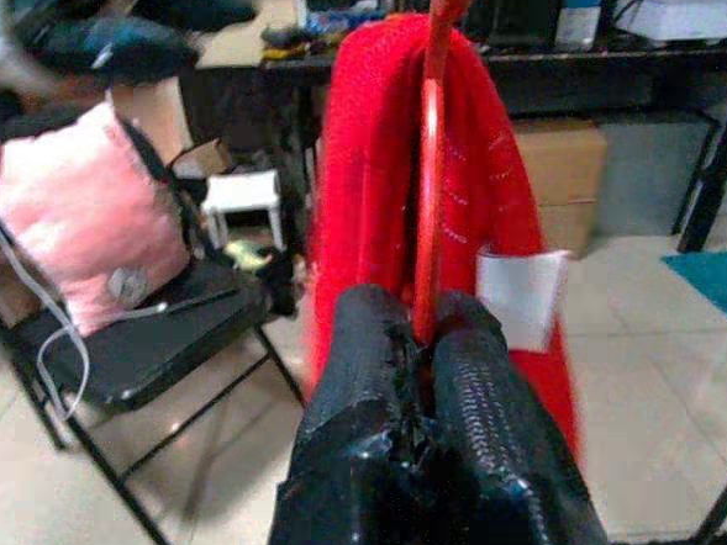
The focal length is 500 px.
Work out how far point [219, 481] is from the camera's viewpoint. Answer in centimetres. 103.3
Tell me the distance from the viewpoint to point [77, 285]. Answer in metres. 0.851
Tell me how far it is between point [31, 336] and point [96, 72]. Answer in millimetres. 854
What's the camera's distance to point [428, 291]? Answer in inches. 3.2
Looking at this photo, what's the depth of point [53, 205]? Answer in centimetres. 81.9
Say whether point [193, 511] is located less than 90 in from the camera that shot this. Yes.
